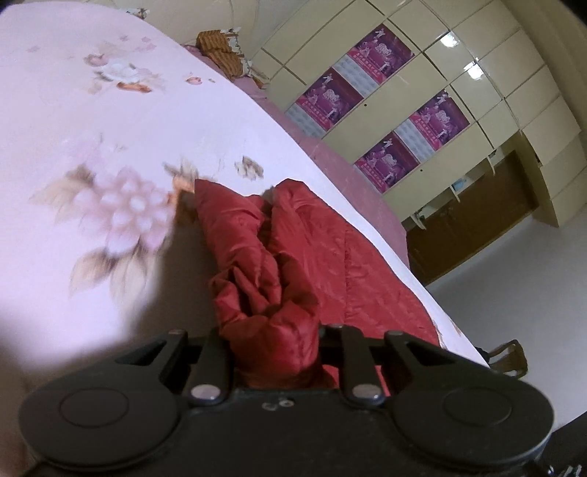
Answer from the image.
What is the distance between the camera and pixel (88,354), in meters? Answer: 0.111 m
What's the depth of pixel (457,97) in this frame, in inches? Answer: 68.2 in
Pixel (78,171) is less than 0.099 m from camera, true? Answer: No
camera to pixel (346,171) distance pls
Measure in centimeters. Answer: 172.2 cm
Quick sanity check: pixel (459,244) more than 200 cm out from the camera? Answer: Yes
